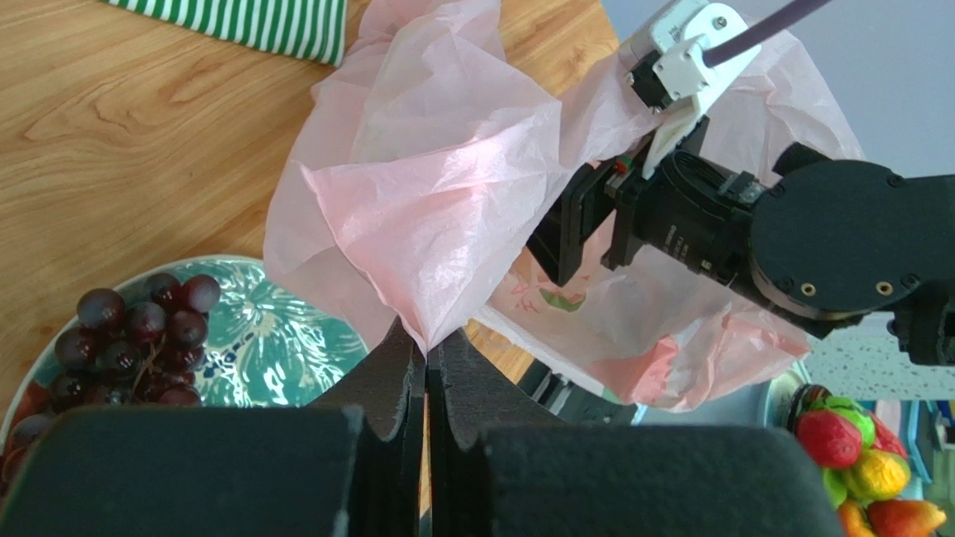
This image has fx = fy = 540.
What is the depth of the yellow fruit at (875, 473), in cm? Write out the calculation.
Real size ≈ 6.5 cm
Edge pixels: (875, 450), (875, 500)
Apparent size = 500 - 450 = 50 px
Depth = focal length × real size / apparent size = 540 × 6.5 / 50 = 70.2 cm
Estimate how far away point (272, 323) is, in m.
0.358
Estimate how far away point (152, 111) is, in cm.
34.2
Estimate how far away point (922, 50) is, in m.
0.566
